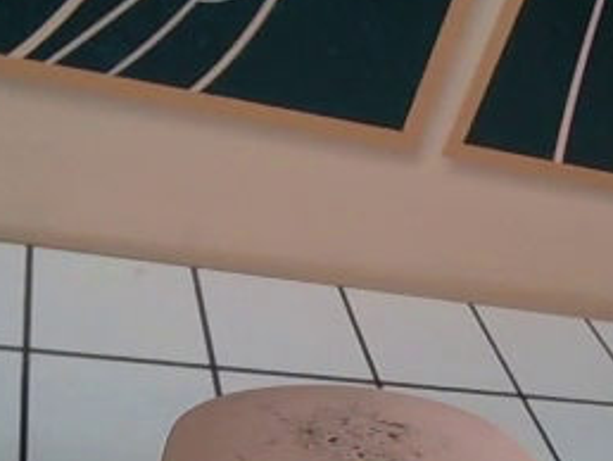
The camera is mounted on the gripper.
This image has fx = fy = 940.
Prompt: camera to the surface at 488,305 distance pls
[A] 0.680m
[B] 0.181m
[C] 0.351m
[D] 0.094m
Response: [A] 0.680m

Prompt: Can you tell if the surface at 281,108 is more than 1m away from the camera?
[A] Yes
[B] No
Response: [B] No

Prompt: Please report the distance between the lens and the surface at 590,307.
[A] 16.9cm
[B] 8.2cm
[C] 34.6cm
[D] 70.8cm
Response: [D] 70.8cm

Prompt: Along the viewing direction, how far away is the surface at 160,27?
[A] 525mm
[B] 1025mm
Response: [A] 525mm

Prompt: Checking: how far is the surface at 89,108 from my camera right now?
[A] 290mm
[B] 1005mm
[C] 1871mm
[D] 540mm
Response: [D] 540mm

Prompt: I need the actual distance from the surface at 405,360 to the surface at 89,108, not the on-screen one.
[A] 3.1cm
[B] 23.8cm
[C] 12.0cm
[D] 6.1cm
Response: [B] 23.8cm

